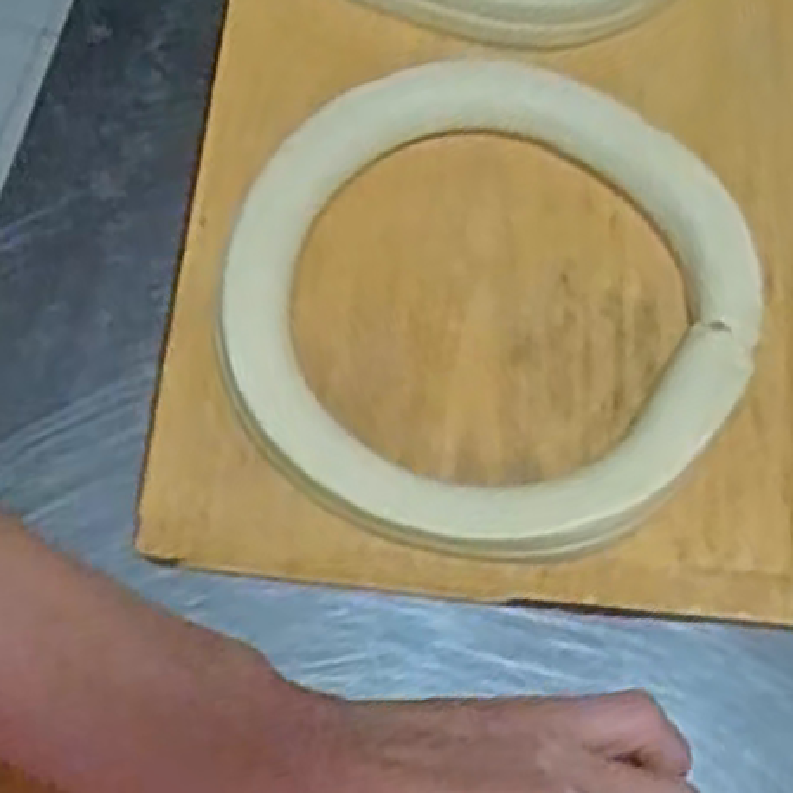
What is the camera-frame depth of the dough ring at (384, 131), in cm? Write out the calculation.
Edge pixels: (219, 306), (762, 306)
Physical span across the view ≈ 17.7 cm
Apparent span = 762 − 219 = 543 px
Focal length ≈ 1380 px
Distance from the camera = focal length × physical span ÷ apparent span = 1380 × 17.7 ÷ 543 = 45.0 cm
